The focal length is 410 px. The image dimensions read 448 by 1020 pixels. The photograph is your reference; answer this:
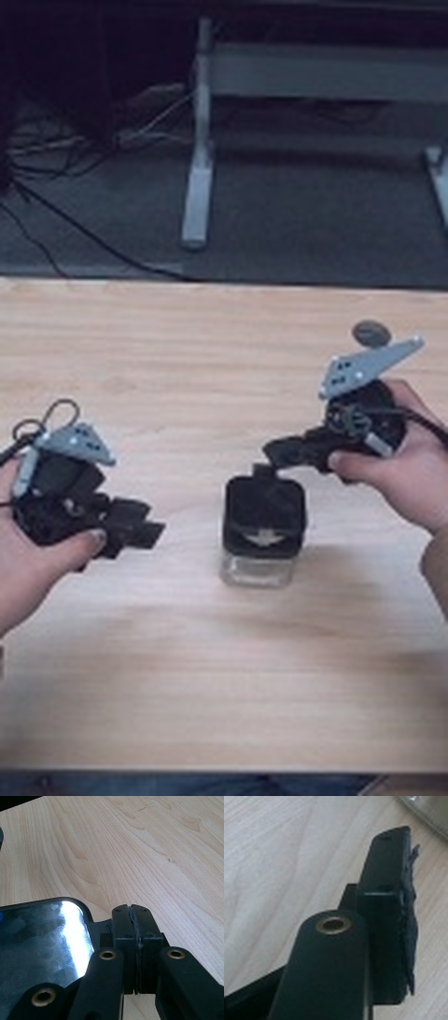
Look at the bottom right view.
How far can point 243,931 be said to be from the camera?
19.7 cm

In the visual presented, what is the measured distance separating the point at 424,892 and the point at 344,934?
137 mm

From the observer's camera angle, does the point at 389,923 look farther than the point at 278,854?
No

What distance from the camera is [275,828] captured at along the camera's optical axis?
0.701 feet

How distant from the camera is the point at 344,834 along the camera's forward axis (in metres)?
0.214

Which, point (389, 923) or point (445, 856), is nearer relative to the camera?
point (389, 923)

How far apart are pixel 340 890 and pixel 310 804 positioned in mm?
51

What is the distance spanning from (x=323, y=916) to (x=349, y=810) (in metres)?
0.147

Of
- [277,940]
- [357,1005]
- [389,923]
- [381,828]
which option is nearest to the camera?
[357,1005]

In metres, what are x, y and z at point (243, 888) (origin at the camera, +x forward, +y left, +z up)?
(0.203, 0.041, 0.010)

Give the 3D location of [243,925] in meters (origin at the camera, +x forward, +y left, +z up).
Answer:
(0.197, 0.040, -0.007)

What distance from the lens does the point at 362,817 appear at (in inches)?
8.59

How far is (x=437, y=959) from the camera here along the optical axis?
7.68 inches

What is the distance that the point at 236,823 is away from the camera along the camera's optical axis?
0.214 m

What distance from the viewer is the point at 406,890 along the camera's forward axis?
87 millimetres

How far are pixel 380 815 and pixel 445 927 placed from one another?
7.1 cm

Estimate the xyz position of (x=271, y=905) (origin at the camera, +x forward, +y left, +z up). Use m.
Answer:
(0.201, 0.029, 0.002)

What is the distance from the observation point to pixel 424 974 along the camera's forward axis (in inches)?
7.58

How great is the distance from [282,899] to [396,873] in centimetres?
12.0

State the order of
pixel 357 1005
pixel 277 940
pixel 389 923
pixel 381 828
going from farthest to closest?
pixel 381 828 → pixel 277 940 → pixel 389 923 → pixel 357 1005

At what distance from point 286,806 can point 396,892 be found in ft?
0.494

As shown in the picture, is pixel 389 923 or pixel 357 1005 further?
pixel 389 923

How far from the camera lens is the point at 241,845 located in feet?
0.688
